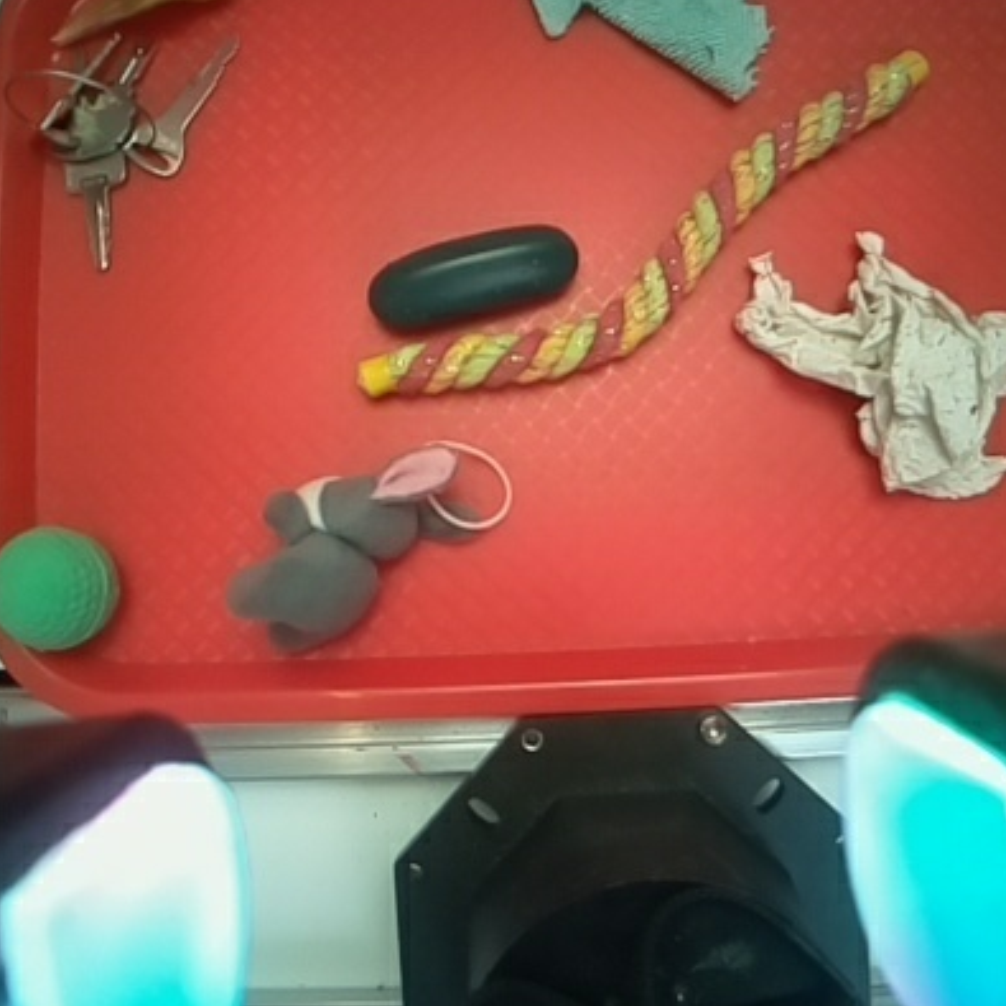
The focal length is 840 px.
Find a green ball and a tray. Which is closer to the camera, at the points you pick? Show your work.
Green ball: at (49, 584), depth ≈ 25.9 cm
Tray: at (546, 648), depth ≈ 28.9 cm
Compare the depths: 25.9 < 28.9
Answer: green ball
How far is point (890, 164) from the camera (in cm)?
30.3
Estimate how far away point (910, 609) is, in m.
0.290
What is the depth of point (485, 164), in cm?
30.3
